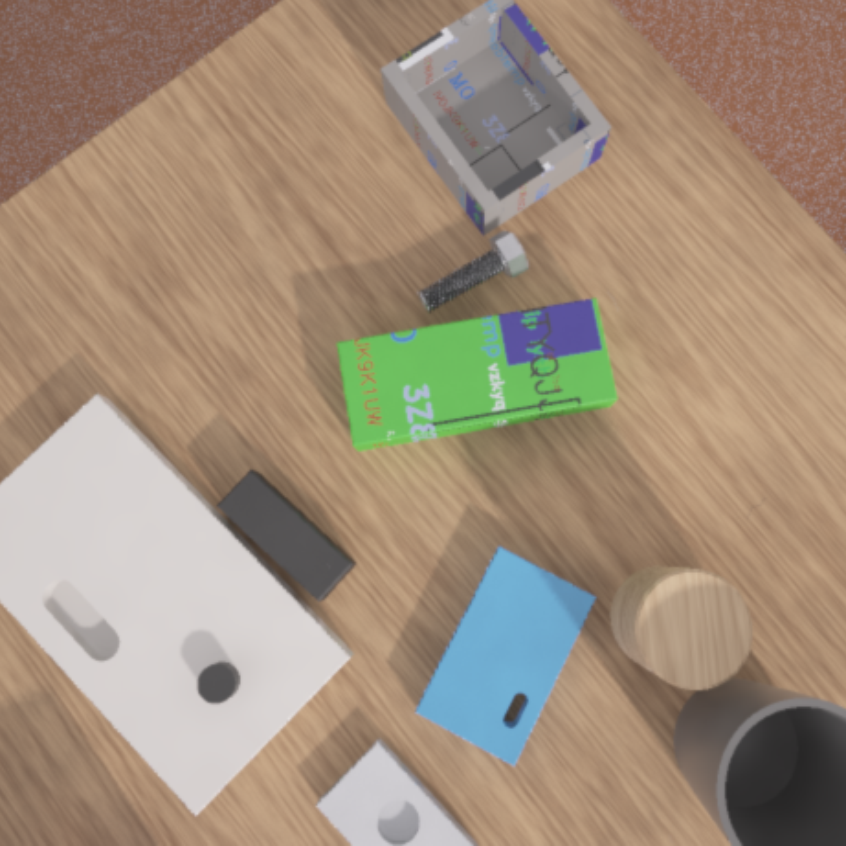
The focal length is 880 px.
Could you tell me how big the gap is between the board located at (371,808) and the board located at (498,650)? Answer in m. 0.020
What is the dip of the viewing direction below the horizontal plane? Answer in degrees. 81
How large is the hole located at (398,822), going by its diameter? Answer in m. 0.018
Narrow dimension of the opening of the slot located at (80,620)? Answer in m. 0.014
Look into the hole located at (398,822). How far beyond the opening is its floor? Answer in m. 0.006
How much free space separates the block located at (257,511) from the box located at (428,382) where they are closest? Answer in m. 0.037
